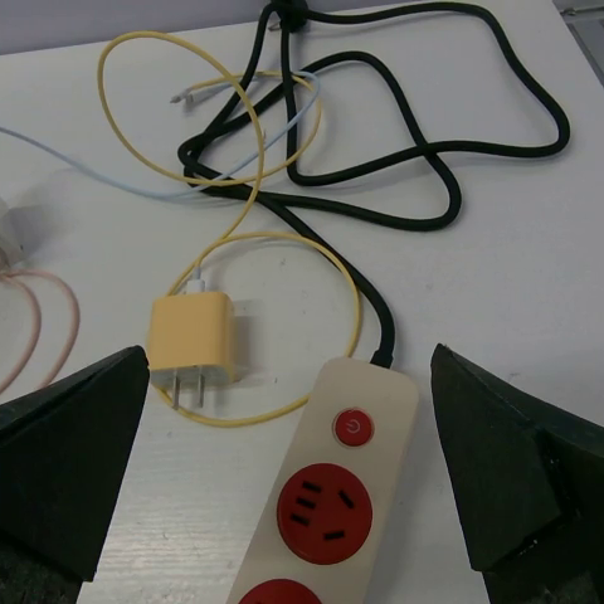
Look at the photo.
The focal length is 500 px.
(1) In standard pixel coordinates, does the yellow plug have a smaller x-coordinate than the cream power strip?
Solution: yes
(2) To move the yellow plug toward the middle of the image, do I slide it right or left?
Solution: right
